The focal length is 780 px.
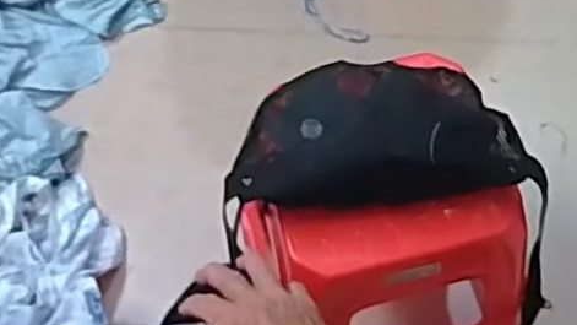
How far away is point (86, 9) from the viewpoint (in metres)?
1.33

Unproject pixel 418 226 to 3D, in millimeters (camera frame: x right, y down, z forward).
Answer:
(130, 63, 769)

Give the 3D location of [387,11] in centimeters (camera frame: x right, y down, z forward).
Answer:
(18.4, -27.8, 140.6)

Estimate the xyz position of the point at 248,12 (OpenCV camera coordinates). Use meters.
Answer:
(-0.067, -0.259, 1.342)

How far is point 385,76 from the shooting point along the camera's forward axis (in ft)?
2.46

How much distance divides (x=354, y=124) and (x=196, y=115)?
0.52 metres

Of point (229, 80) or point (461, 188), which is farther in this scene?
point (229, 80)

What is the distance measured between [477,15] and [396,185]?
732 mm

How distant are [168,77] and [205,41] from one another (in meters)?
0.09

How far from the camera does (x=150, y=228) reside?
1139 millimetres

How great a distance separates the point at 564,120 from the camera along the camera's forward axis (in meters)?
1.16

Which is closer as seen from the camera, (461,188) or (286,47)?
(461,188)

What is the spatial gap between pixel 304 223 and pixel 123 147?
53.0 centimetres

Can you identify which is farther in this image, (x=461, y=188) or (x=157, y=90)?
(x=157, y=90)

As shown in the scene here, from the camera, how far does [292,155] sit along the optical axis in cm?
75.7

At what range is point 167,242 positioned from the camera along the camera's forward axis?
44.60 inches

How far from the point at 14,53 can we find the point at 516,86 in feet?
2.60

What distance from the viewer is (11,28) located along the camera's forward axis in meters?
1.30

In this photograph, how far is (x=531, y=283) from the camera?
2.890ft

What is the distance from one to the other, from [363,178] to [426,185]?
0.06 metres

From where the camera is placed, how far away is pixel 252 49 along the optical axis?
1269 mm
